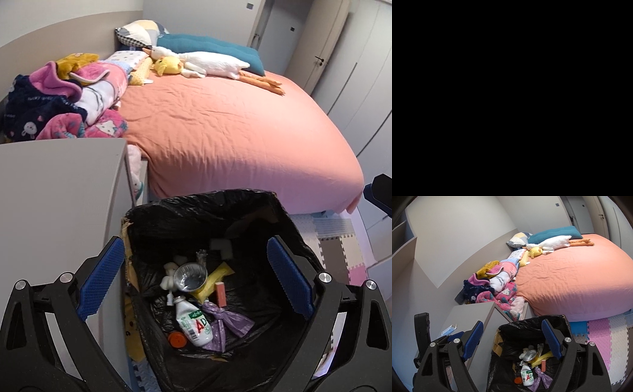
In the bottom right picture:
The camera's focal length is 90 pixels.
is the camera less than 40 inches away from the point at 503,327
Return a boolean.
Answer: True
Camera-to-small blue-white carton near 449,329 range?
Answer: 16.6 inches
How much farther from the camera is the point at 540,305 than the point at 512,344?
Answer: 11.5 inches
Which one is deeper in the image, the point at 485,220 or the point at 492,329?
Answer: The point at 485,220
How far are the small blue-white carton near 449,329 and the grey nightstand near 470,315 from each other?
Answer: 6.8 inches
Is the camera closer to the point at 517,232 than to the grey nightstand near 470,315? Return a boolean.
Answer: False
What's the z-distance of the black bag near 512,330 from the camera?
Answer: 16.6 inches
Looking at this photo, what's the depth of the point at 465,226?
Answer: 30.5 inches
